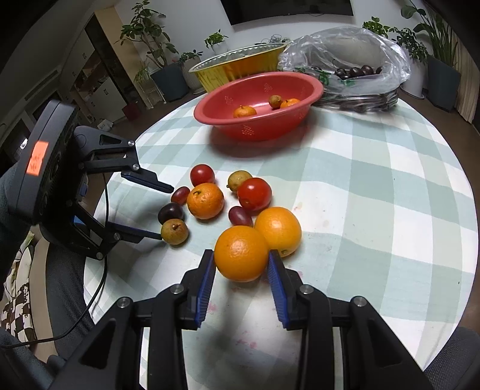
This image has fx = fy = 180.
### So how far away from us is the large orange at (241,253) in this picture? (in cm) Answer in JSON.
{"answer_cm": 10.6}

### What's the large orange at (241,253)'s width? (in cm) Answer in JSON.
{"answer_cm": 3.5}

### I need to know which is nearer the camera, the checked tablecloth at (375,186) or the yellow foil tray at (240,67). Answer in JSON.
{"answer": "checked tablecloth"}

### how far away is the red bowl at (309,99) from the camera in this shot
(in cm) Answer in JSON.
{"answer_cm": 17.8}

